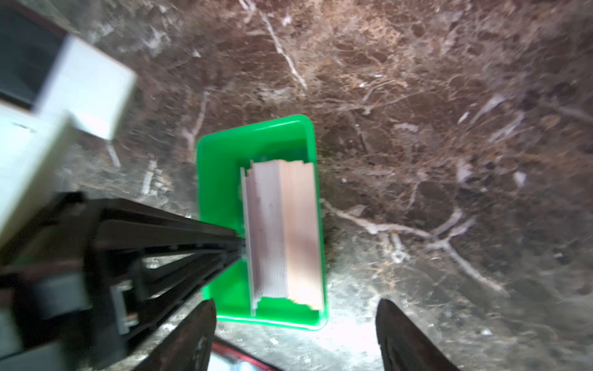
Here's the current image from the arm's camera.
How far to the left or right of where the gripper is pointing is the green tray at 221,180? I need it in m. 0.060 m left.
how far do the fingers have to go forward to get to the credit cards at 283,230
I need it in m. 0.049 m.
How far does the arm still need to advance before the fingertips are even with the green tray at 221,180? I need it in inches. 4.0 in.
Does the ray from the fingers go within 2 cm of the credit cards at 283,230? Yes.
